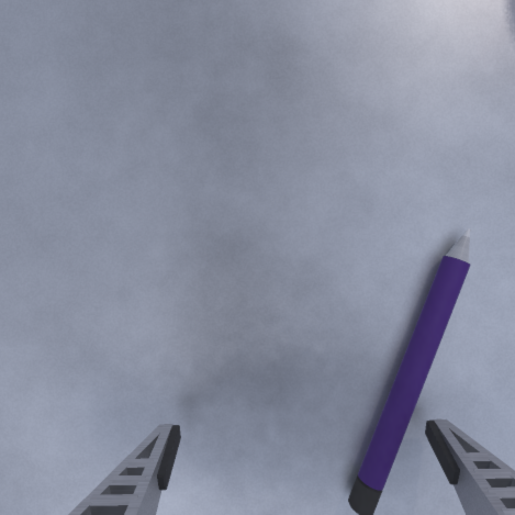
In the wrist view, how should the gripper be shifted to sit in line with the pen, in centimetres? -> Right: 3.8 centimetres; up: 1.7 centimetres.
Sideways, where's the spot at <236, 377> compared to the fingertips, in centimetres? -> Left: 2.4 centimetres.
Tell me whether the jaws would still fall short of the spot at <382, 197> once pushed 7 centimetres along their axis. (yes/no) -> No.
Should the TCP slide left or right to align with the spot at <382, 197>? -> Right.
which direction should the robot hand go, and how much, to face the spot at <462, 201> straight on
[centimetres] -> Right: 6.1 centimetres; up: 7.3 centimetres.
What is the depth gap between the gripper fingertips and the pen, along the approach direction only, in centimetres? -> 0.5 centimetres.
